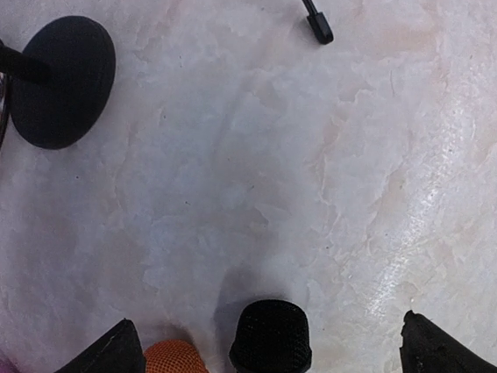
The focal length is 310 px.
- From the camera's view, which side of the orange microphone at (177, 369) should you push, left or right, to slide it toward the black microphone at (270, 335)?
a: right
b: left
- b
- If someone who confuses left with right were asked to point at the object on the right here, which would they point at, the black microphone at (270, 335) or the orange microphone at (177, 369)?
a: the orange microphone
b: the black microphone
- a
